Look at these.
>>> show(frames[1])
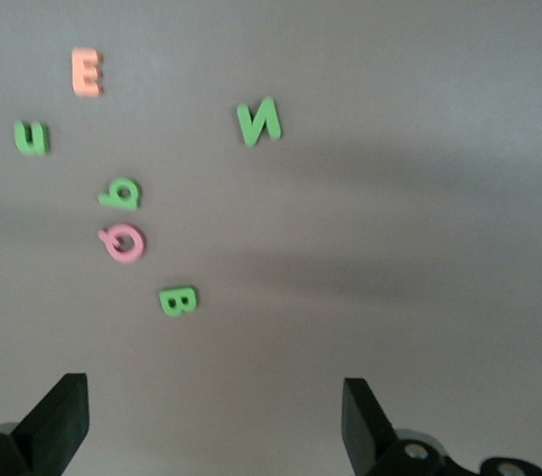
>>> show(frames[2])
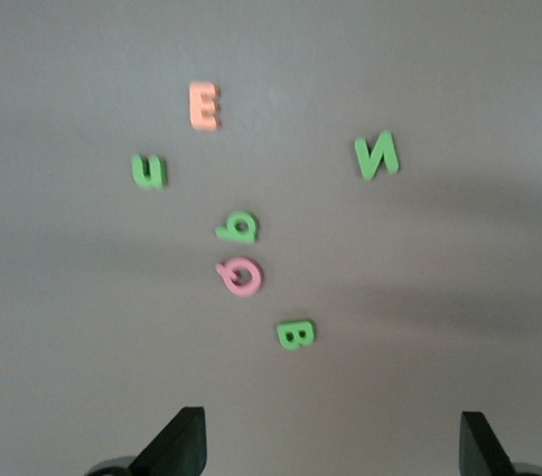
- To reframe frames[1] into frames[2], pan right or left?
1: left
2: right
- 1
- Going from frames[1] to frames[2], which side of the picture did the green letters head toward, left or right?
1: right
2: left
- 1
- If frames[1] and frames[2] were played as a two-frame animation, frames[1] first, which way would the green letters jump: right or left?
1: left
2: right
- 2
